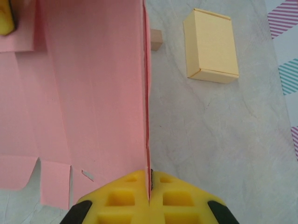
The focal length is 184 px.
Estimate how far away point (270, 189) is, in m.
0.41
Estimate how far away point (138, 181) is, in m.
0.08
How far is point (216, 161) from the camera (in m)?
0.38
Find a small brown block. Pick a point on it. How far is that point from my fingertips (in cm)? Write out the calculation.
Where the fingertips would meet: pixel (149, 181), depth: about 9.3 cm
Small brown block: pixel (156, 39), depth: about 36.3 cm
Forward = object depth - fingertip depth = 36.3 - 9.3 = 27.0 cm
Right of the fingertips: about 1.7 cm
Down from the fingertips: about -18.0 cm
Straight-line distance = sqrt(forward^2 + right^2 + down^2) = sqrt(27.0^2 + 1.7^2 + (-18.0)^2) = 32.5 cm
